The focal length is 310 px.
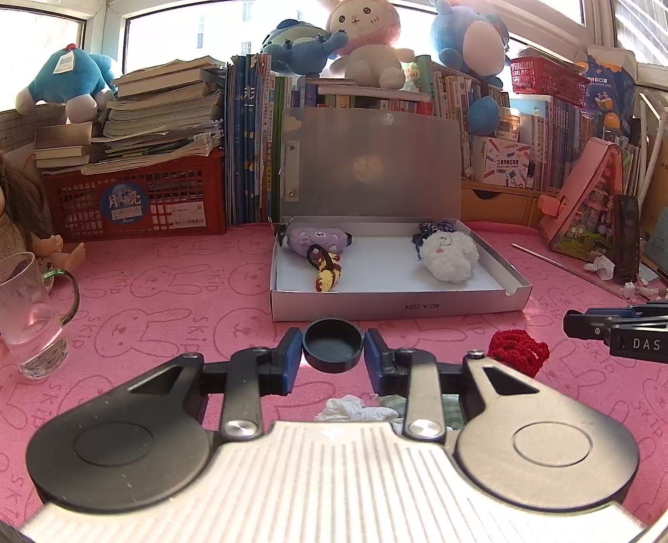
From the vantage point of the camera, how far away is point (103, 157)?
40.0 centimetres

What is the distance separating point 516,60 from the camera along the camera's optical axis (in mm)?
552

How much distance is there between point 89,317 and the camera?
274 millimetres

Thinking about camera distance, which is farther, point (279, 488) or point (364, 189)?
point (364, 189)

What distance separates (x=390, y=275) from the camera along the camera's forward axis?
0.397 meters

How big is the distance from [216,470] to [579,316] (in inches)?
10.74

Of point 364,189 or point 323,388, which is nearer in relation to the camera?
point 323,388

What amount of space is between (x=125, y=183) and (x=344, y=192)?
1.248 feet

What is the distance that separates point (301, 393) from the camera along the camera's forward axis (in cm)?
22.6

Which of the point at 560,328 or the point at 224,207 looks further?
the point at 224,207

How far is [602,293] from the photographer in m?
0.374

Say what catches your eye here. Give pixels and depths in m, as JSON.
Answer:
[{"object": "round black plastic cap", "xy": [332, 345], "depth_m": 0.151}, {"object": "purple plush toy", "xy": [315, 240], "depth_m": 0.404}, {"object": "pink rabbit-print table mat", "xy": [175, 288], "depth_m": 0.343}, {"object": "open silver cardboard box", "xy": [397, 301], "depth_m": 0.301}, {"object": "green handle", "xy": [76, 296], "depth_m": 0.236}, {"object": "yellow-and-brown knitted toy", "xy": [326, 276], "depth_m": 0.340}]

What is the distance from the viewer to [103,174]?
1.381 ft

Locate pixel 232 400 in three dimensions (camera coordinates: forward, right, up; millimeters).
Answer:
(70, -25, -35)

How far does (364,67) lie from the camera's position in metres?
0.499

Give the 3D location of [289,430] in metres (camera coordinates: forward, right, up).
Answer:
(0.060, -0.010, -0.036)

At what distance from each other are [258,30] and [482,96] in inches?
20.55

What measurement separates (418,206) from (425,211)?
0.053ft
